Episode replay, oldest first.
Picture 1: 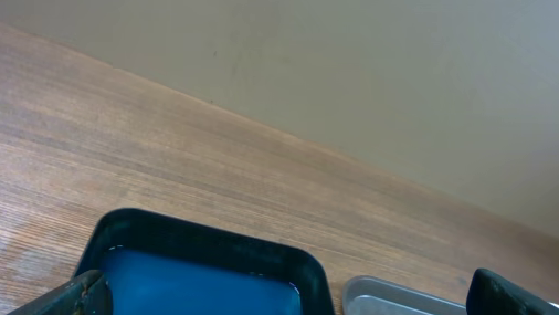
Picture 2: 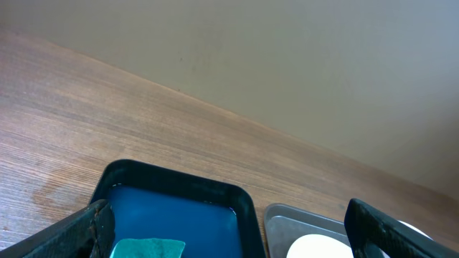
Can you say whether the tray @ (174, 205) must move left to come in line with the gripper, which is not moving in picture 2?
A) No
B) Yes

A) No

